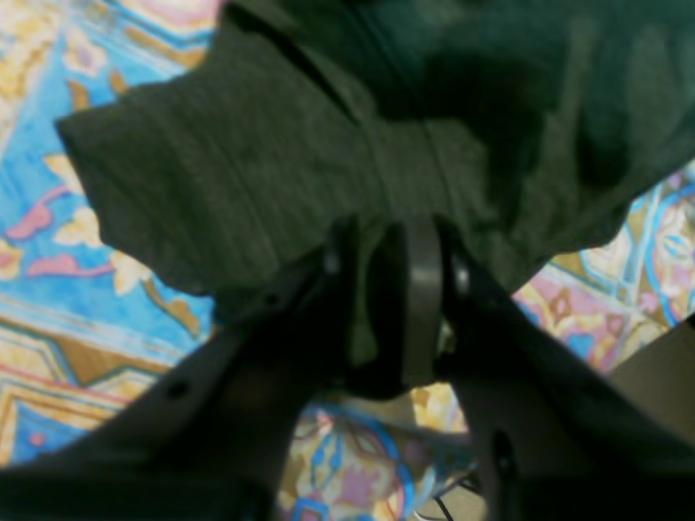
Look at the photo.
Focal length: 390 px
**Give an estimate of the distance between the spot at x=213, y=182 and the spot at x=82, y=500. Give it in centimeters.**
10.8

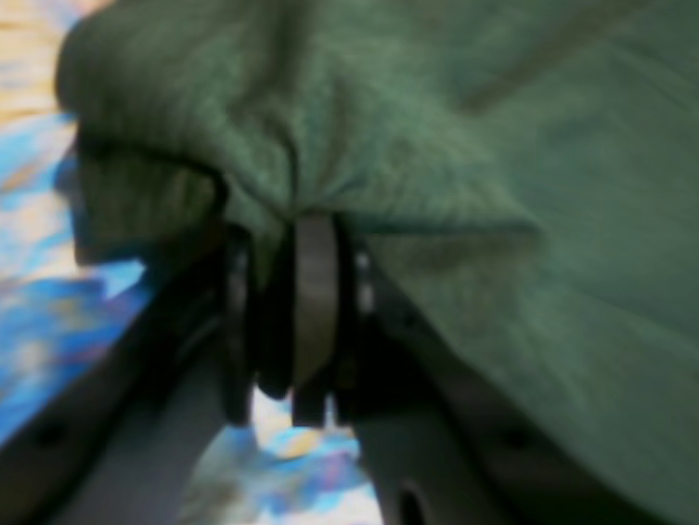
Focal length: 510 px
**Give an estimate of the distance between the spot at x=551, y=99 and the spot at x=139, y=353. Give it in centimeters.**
17.3

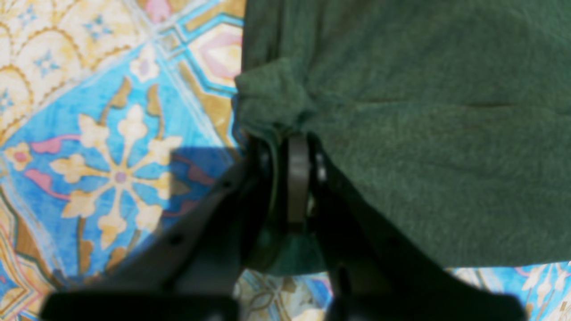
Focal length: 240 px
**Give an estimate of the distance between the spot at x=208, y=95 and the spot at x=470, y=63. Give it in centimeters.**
12.9

